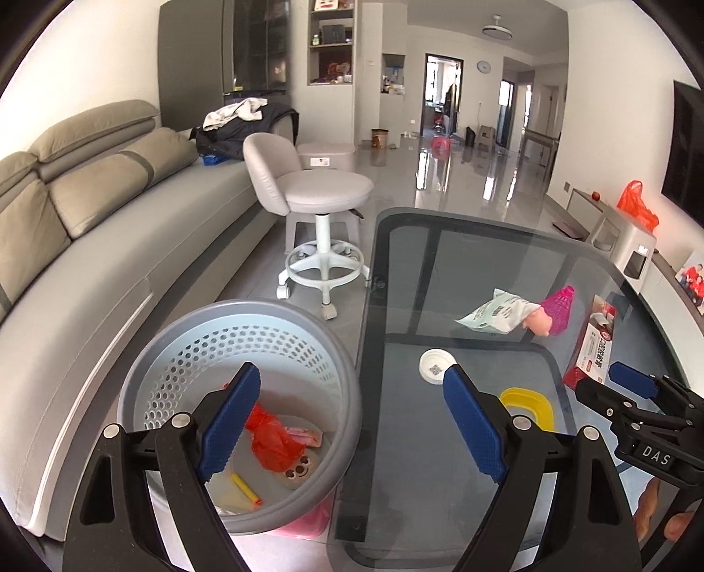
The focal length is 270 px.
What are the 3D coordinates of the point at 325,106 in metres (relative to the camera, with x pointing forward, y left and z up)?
(1.818, 0.217, 1.543)

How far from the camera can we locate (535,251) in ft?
1.681

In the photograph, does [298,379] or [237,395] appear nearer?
[237,395]

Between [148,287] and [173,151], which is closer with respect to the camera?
[148,287]

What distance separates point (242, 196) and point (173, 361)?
65.3 cm

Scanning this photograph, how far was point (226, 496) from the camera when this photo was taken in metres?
0.310

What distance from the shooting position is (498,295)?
0.322 meters

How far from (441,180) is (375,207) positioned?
1.195 m

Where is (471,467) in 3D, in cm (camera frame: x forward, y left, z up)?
(19.5, -11.1, -16.0)

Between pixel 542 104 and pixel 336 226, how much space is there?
553.8cm

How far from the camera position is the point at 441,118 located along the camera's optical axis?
14.721 ft

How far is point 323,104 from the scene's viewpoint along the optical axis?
1804 mm

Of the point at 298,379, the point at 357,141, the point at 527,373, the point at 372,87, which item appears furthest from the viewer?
the point at 372,87

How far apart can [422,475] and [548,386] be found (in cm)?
19.3

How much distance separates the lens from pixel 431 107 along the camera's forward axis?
437.0cm

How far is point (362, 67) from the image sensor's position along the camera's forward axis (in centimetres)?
268.7

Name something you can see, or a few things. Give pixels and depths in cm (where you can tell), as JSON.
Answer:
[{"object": "yellow stick", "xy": [248, 491], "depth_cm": 33.0}, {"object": "glass table", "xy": [462, 273]}, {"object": "grey perforated basket", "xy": [247, 306], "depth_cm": 30.9}, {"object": "grey sofa", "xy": [110, 264]}, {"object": "white swivel stool", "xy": [321, 194], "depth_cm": 70.1}, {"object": "red plastic bag", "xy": [273, 440], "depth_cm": 32.7}]

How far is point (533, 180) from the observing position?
10.382ft
